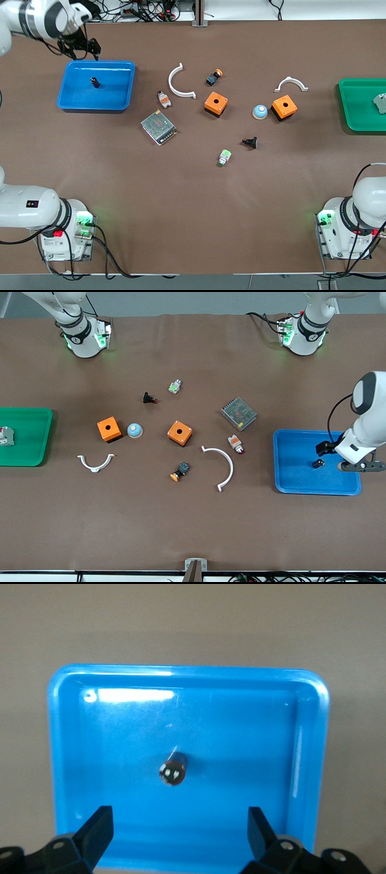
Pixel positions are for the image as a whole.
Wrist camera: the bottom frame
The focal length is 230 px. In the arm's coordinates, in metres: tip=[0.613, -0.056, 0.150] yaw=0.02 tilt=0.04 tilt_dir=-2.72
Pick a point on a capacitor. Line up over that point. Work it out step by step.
Capacitor: at (173, 769)
Spot straight below the gripper: (191, 766)
Offset right in the image ~ -0.019 m
Offset up in the image ~ 0.009 m
Image right, in the arm's axes = (cos(yaw), sin(yaw)) = (cos(0.02), sin(0.02)) = (1.000, 0.020)
Image up, in the arm's axes = (-sin(yaw), cos(yaw)) = (-0.020, 1.000)
Move = offset right * image right + offset up * image up = -0.019 * (1.000, 0.020) + 0.009 * (-0.020, 1.000) = (-0.019, 0.009) m
Goal = tip + move = (0.613, -0.056) + (-0.019, 0.009) = (0.594, -0.047) m
Distance to move = sqrt((-0.019)**2 + 0.009**2) = 0.021 m
Lined up before moving (within 0.02 m)? 0.021 >= 0.02, so no
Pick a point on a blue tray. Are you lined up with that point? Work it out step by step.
Blue tray: at (180, 671)
Spot straight below the gripper: (191, 766)
Offset right in the image ~ -0.009 m
Offset up in the image ~ 0.119 m
Image right, in the arm's axes = (cos(yaw), sin(yaw)) = (cos(0.02), sin(0.02)) = (1.000, 0.020)
Image up, in the arm's axes = (-sin(yaw), cos(yaw)) = (-0.020, 1.000)
Move = offset right * image right + offset up * image up = -0.009 * (1.000, 0.020) + 0.119 * (-0.020, 1.000) = (-0.011, 0.119) m
Goal = tip + move = (0.613, -0.056) + (-0.011, 0.119) = (0.602, 0.063) m
Distance to move = sqrt((-0.011)**2 + 0.119**2) = 0.120 m
Lined up (within 0.02 m)? 0.120 >= 0.02, so no
